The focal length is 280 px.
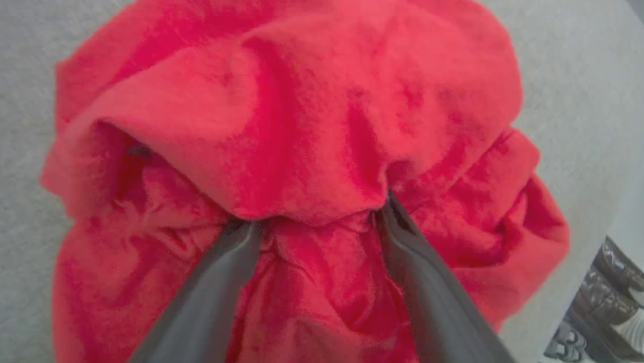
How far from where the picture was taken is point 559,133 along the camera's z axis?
22.1cm

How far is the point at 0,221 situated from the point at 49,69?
0.07 m

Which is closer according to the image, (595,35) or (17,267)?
(17,267)

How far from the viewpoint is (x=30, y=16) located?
11.2 centimetres

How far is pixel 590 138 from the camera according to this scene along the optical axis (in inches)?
9.22

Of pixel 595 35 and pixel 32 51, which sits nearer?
pixel 32 51

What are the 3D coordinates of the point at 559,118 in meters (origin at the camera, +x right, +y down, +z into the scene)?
(0.184, -0.049, 0.225)

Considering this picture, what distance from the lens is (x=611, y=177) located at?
0.24 m

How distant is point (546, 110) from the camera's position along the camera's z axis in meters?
0.22

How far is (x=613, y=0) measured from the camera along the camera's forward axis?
1.024ft

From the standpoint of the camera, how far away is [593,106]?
0.803 ft

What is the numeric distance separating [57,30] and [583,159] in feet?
1.13

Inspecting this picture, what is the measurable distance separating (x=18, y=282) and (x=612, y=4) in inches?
21.12

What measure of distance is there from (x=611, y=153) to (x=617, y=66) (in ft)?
0.34

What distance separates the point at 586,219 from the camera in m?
0.21

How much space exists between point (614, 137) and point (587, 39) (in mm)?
98

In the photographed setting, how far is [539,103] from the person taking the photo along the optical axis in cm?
21.9

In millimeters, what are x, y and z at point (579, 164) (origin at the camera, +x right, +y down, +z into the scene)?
(198, -13, 223)

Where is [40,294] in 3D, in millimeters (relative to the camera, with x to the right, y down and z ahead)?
(-101, 41, 93)

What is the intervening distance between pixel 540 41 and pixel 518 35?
0.03 metres
